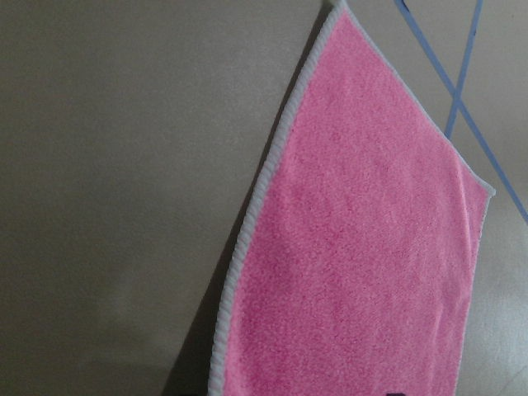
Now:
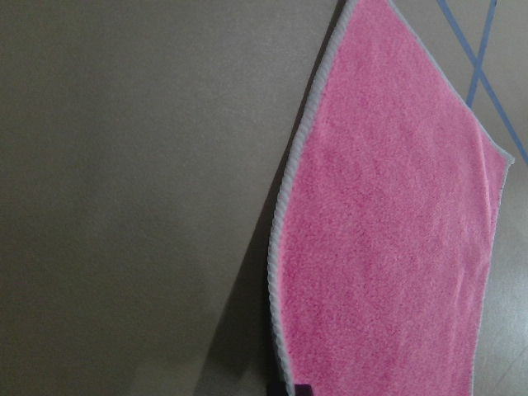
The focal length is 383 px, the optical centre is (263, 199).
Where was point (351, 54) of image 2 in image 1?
[323, 88]
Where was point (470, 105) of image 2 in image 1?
[449, 136]
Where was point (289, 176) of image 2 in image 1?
[251, 215]
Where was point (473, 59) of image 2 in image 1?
[452, 90]
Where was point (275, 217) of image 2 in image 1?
[233, 259]
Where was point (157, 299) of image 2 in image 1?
[99, 352]
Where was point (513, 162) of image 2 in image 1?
[494, 193]
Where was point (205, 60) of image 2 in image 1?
[161, 97]
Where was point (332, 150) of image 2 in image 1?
[301, 187]
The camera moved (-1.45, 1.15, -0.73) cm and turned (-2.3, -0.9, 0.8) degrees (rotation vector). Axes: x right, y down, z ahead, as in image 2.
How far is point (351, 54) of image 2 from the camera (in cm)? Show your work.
In image 1: (323, 88)
Lens distortion: small
With the camera's turn undone = (323, 88) rotated by (2.3, 0.9, -0.8) degrees = (328, 70)
Disparity in x = 328 - 351 = -23 px
Pixels from centre = 328 - 263 = 65 px
Depth = (focal length × move right - pixels from centre × move ahead) / disparity = (383 × (-1.45) - 65 × (-0.73)) / (-23) = (-555.35 - (-47.45)) / (-23) = -507.9 / (-23) = 22.1 cm
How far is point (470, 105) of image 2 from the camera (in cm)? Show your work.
In image 1: (449, 136)
Lens distortion: small
With the camera's turn undone = (449, 136) rotated by (2.3, 0.9, -0.8) degrees = (457, 117)
Disparity in x = 457 - 470 = -13 px
Pixels from centre = 457 - 263 = 194 px
Depth = (focal length × move right - pixels from centre × move ahead) / disparity = (383 × (-1.45) - 194 × (-0.73)) / (-13) = (-555.35 - (-141.62)) / (-13) = -413.73 / (-13) = 31.8 cm
